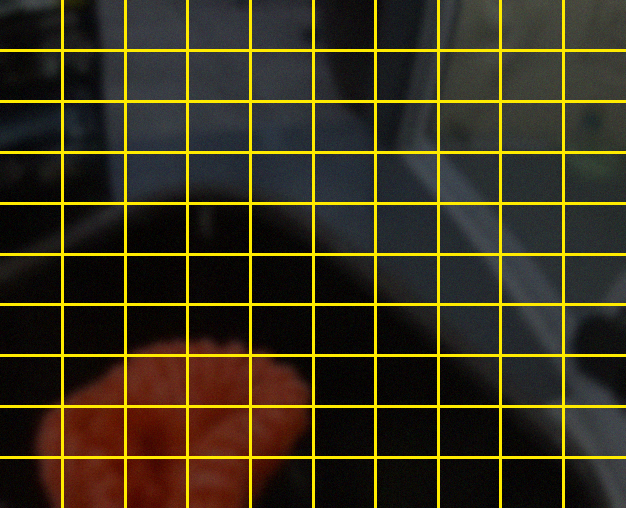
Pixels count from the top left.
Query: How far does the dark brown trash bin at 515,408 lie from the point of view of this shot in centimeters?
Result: 23.2 cm.
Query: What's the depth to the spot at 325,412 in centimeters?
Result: 33.3 cm.
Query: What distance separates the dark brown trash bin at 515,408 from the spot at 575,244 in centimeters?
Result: 134.3 cm.
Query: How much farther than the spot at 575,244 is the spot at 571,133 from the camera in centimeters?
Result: 45.8 cm.
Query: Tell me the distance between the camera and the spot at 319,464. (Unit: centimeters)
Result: 36.2 cm.
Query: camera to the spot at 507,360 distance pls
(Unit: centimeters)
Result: 114.8 cm.
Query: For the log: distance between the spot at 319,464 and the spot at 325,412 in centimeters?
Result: 5.4 cm.
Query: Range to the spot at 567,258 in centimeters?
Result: 134.9 cm.
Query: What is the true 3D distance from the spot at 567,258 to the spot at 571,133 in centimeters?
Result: 75.3 cm.
